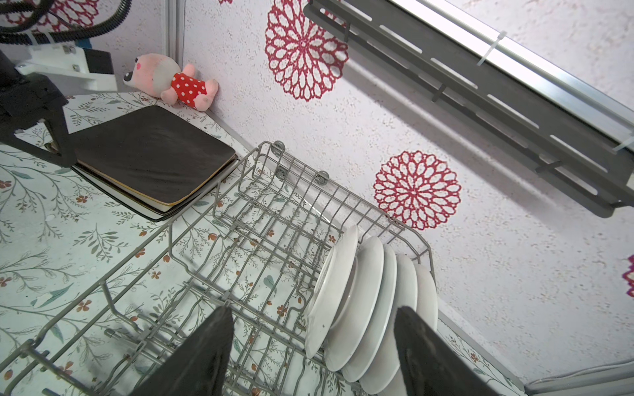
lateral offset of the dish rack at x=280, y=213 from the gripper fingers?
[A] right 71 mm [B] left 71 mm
B
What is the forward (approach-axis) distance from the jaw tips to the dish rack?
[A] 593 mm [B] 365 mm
B
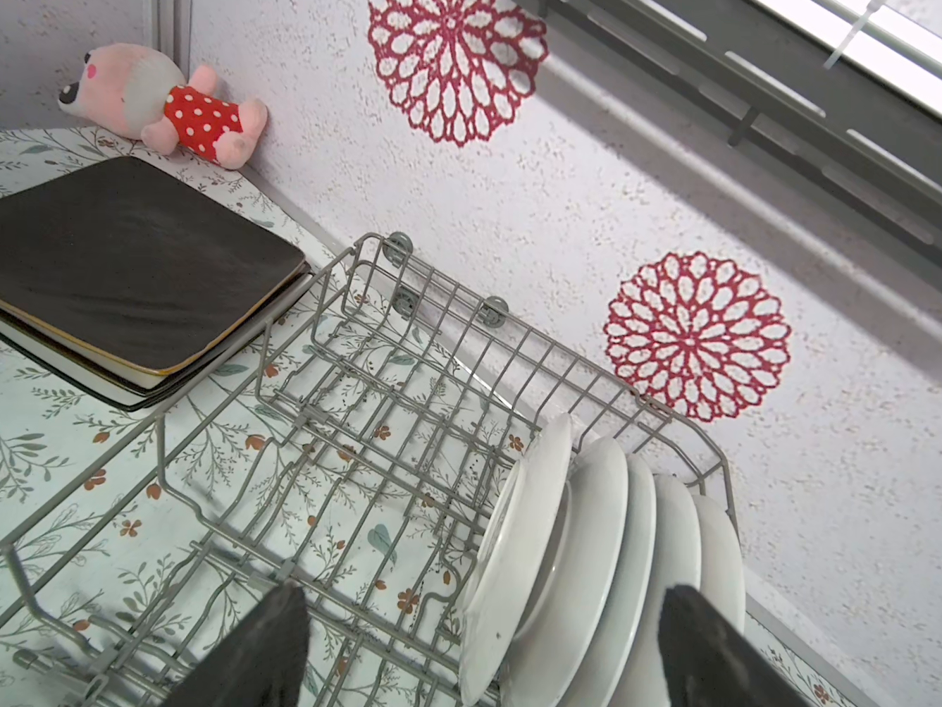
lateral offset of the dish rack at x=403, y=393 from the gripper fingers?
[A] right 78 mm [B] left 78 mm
B
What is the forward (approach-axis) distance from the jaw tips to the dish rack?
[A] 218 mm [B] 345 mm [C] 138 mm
B
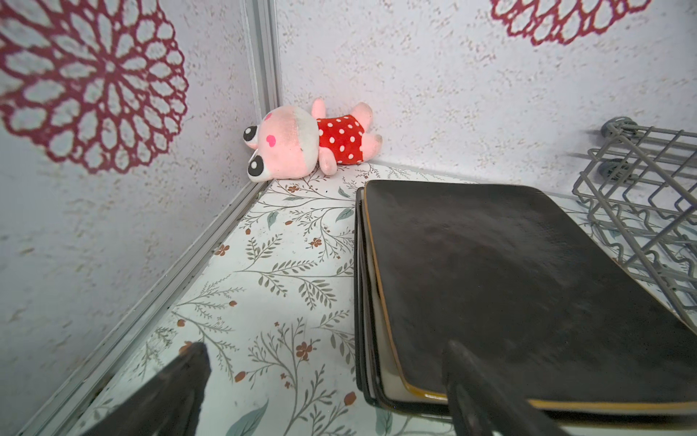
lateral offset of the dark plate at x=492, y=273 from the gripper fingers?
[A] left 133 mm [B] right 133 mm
B
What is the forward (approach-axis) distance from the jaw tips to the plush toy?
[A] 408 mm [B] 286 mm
B
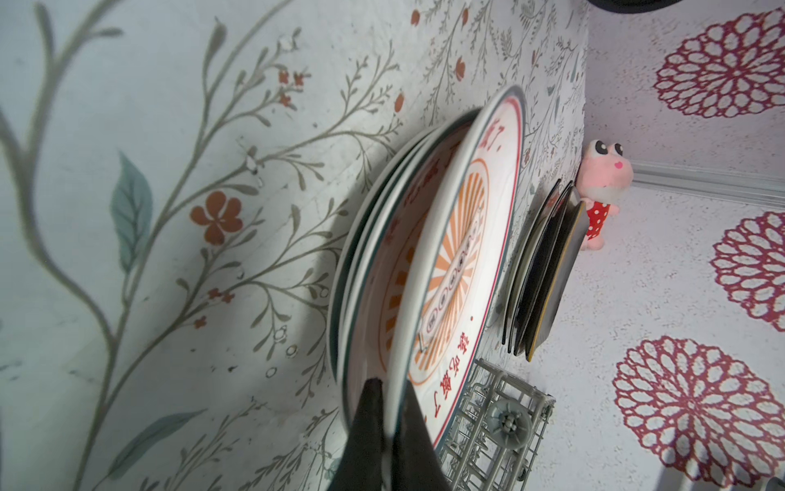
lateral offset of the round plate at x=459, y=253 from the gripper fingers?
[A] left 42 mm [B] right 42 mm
B
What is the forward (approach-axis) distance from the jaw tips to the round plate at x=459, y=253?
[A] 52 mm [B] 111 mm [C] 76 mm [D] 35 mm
C
